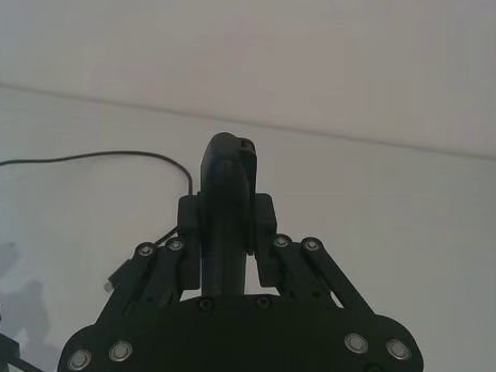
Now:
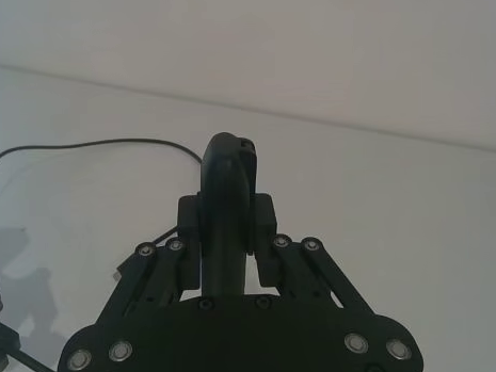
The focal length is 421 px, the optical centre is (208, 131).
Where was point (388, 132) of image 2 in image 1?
[366, 140]
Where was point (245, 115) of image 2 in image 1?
[229, 126]
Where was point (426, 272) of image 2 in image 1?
[405, 271]
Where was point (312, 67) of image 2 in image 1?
[291, 79]
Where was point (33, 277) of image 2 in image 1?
[26, 291]
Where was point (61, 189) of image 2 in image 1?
[49, 203]
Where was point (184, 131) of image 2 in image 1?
[169, 143]
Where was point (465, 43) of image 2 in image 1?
[434, 54]
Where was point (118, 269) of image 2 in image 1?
[110, 279]
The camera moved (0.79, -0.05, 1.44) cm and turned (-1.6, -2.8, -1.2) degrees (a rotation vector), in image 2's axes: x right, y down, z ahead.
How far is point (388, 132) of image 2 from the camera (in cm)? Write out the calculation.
In image 1: (366, 140)
Lens distortion: small
Corrected for the turn = (366, 140) rotated by (1.6, 2.8, 1.2) degrees = (390, 132)
Disparity in x = 390 - 388 = 2 px, too small to triangulate
Estimated depth ~ 55.0 cm
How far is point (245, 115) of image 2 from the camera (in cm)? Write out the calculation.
In image 1: (229, 126)
Lens distortion: small
Corrected for the turn = (229, 126) rotated by (1.6, 2.8, 1.2) degrees = (250, 115)
Disparity in x = 250 - 245 = 5 px, too small to triangulate
Estimated depth ~ 59.9 cm
